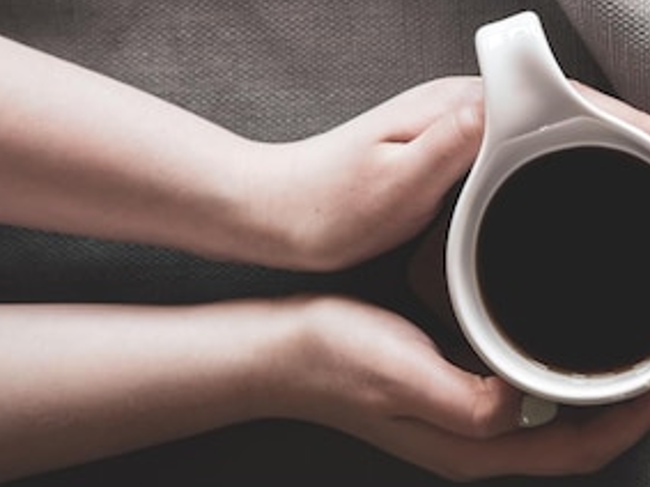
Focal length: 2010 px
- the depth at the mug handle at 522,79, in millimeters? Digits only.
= 599
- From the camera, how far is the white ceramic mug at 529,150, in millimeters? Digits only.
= 616
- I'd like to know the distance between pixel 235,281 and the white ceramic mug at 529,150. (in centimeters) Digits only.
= 14.4
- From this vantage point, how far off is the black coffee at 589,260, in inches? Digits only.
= 25.0
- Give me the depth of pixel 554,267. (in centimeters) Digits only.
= 63.4
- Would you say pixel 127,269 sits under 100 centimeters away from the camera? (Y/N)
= Y
